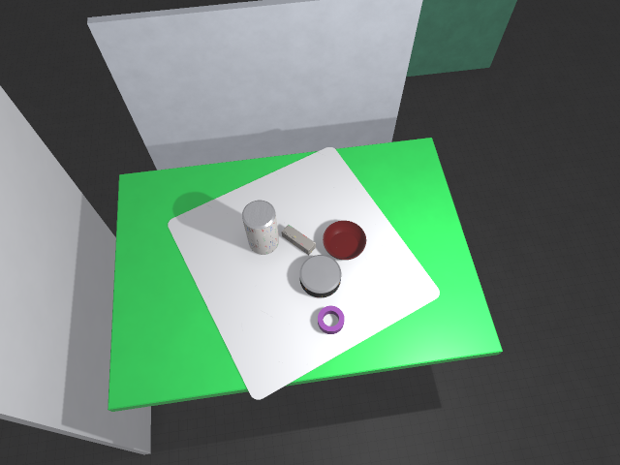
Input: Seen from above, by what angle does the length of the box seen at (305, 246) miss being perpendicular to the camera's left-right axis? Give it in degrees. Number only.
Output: 51
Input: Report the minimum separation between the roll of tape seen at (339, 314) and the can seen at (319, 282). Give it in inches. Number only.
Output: 0.9
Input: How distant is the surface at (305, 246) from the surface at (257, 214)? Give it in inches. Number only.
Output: 5.4
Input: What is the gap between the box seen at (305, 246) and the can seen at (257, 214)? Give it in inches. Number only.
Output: 0.3
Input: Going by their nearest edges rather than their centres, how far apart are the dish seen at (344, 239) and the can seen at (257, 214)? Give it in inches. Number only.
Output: 3.7
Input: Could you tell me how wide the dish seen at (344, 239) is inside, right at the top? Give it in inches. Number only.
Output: 3.6
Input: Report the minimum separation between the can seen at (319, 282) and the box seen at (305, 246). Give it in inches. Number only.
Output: 0.7
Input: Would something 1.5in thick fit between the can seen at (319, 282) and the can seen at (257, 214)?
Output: yes
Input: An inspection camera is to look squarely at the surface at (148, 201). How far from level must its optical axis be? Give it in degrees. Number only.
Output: 90
